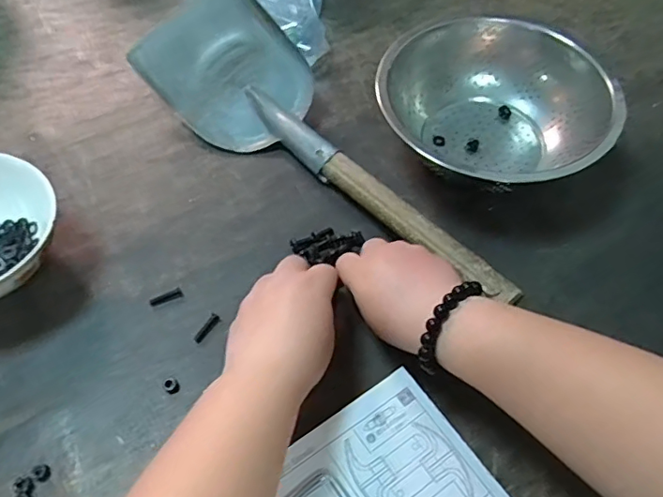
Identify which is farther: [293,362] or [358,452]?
[358,452]

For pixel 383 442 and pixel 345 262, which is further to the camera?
pixel 345 262

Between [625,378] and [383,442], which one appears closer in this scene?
[625,378]

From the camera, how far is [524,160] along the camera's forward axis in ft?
1.676

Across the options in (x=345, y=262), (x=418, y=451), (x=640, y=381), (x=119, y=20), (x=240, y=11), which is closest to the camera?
(x=640, y=381)

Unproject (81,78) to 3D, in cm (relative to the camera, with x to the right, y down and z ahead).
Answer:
(-25.8, -17.5, 57.5)

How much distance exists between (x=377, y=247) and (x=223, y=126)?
0.739 ft

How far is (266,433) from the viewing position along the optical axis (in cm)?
27.3

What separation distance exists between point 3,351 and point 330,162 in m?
0.293

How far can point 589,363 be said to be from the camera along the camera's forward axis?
0.933 ft

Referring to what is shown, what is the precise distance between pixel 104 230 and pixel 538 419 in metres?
0.372

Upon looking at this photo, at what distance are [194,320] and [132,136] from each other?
0.215 metres

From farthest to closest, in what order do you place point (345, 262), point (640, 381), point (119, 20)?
1. point (119, 20)
2. point (345, 262)
3. point (640, 381)

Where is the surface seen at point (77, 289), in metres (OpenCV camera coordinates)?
(-0.201, 0.033, 0.435)

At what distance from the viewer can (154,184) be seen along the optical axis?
498 mm

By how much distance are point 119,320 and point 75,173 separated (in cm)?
16.5

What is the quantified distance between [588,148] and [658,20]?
0.971 feet

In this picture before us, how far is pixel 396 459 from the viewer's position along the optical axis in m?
0.339

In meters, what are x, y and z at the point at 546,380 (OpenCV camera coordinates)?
(0.118, 0.072, 0.286)

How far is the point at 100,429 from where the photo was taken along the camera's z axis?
371mm

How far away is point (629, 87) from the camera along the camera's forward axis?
0.581m

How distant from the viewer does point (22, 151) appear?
51.3cm

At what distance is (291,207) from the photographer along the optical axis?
0.484 m
